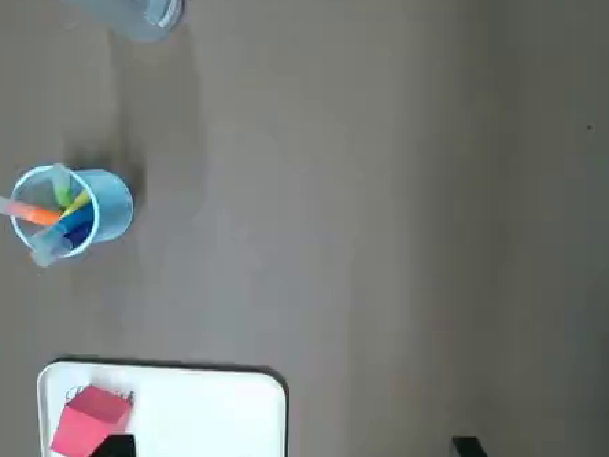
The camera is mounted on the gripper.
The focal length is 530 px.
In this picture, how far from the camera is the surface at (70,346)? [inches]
Around 25.6 in.
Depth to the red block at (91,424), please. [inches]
Maybe 23.5 in.
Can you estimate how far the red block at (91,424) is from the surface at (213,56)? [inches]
Close to 17.1 in.
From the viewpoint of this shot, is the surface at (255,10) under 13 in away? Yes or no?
No
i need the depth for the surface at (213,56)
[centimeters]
Somewhere near 59.9 cm.
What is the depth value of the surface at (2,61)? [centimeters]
It's 61.7 cm away.
